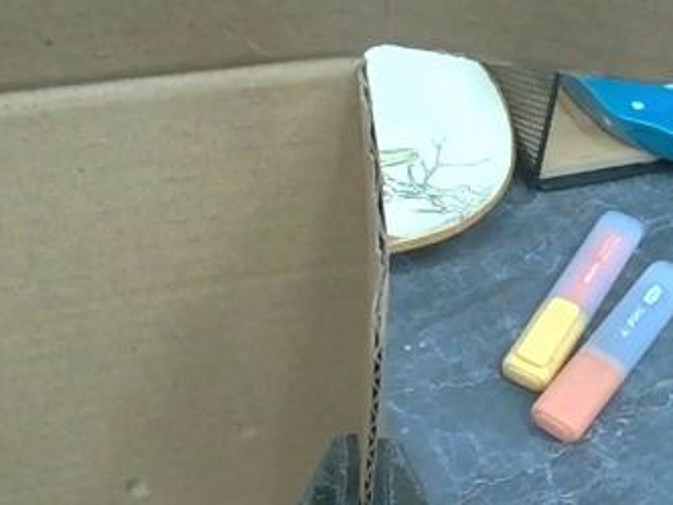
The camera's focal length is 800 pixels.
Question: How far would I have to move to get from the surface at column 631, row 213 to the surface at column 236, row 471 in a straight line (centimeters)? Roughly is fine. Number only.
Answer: 32

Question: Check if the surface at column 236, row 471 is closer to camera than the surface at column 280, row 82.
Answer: No

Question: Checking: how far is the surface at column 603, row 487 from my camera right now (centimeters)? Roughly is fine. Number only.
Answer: 32

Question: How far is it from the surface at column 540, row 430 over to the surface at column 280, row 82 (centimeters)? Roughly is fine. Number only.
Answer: 25

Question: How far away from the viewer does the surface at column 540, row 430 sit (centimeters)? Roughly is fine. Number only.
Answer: 33

